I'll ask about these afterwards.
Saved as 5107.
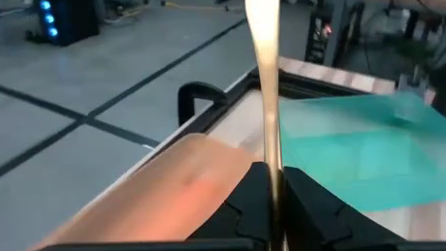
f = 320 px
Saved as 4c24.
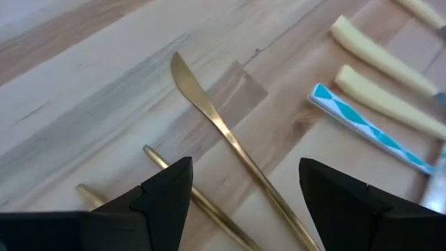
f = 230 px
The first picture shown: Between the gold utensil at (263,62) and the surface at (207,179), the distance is 0.332 meters.
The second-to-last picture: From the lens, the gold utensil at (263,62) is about 0.114 meters away.
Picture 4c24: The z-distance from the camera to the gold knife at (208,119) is 0.171 meters.
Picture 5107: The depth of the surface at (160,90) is 2.364 meters.
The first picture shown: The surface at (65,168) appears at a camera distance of 1.663 meters.
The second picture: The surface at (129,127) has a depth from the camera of 0.160 meters.
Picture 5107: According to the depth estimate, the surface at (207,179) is 0.430 meters from the camera.
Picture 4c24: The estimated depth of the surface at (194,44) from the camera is 0.190 meters.
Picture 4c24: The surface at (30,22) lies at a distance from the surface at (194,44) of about 0.127 meters.
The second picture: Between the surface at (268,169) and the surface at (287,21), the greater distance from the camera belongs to the surface at (287,21).
